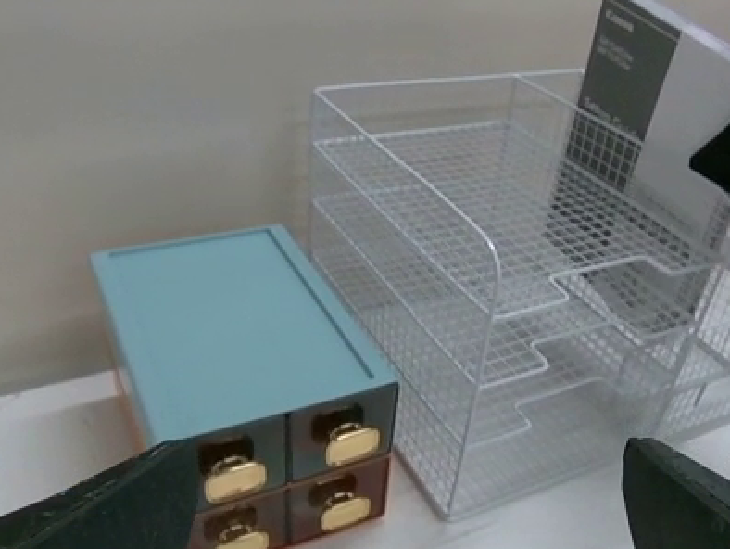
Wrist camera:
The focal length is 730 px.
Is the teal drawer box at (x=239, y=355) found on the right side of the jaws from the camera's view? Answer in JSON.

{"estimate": false}

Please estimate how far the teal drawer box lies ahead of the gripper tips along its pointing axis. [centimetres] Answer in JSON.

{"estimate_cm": 24.2}

